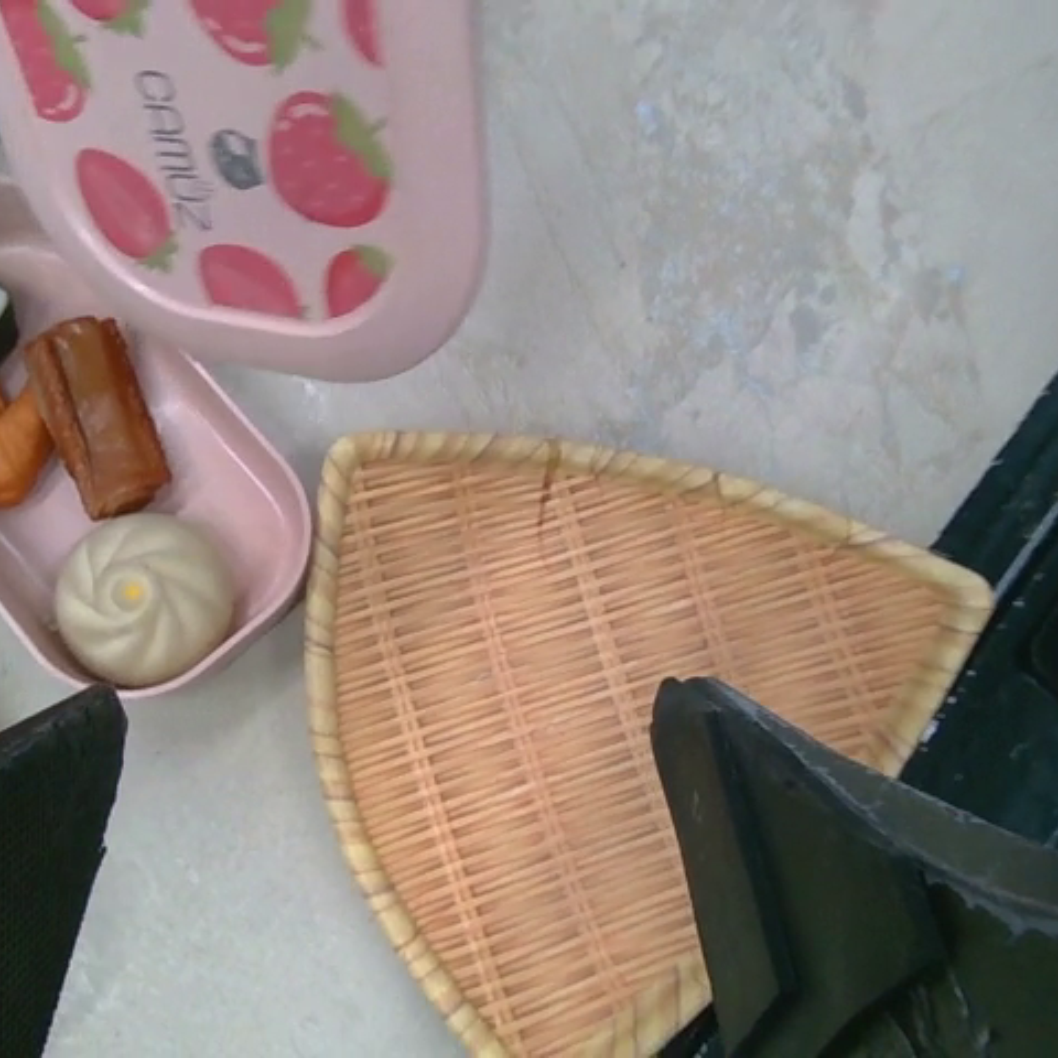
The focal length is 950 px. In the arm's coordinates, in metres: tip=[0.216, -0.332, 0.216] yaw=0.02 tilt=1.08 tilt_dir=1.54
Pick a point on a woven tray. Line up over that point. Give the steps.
Woven tray: at (543, 571)
Going straight down, the gripper lands at: (385, 730)
Error right in the image ~ 0.057 m
Error up in the image ~ 0.058 m
Image right, in the arm's axes = (cos(yaw), sin(yaw)) = (cos(0.02), sin(0.02)) = (1.000, 0.020)
Image up, in the arm's axes = (-sin(yaw), cos(yaw)) = (-0.020, 1.000)
Move = error right * image right + error up * image up = 0.057 * (1.000, 0.020) + 0.058 * (-0.020, 1.000) = (0.056, 0.059) m
New position = tip + move = (0.216, -0.332) + (0.056, 0.059) = (0.272, -0.273) m
Length of the move = sqrt(0.056**2 + 0.059**2) = 0.081 m
Lined up already (within 0.02 m)? 0.081 >= 0.02, so no
